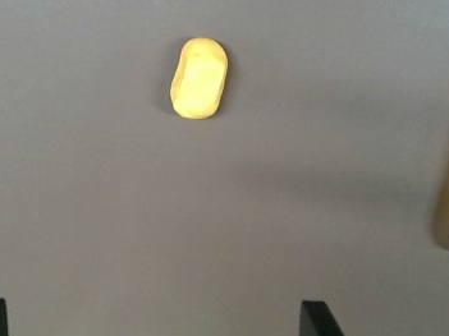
> how to center the jaws on the potato at pixel x=198, y=78? left or right, up or down, how much
(Unit: meters) Format: JSON Use signs: + is right and up.
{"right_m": 0.024, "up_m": 0.103}
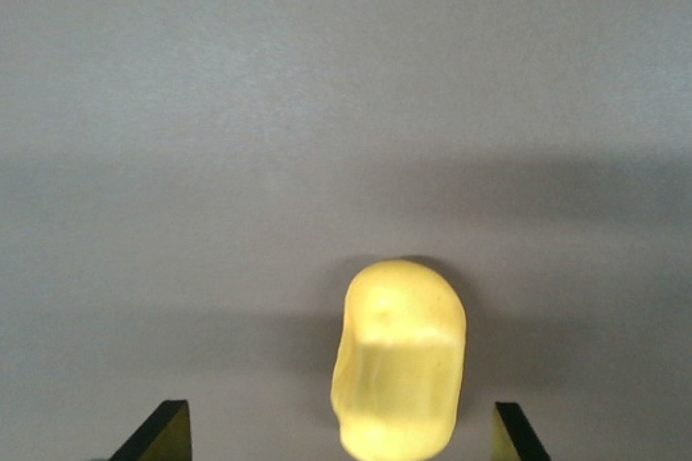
> how to center the jaws on the potato at pixel x=399, y=362? left or right, up or down, how much
(Unit: meters) Format: JSON Positive means right and up.
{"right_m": 0.021, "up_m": 0.007}
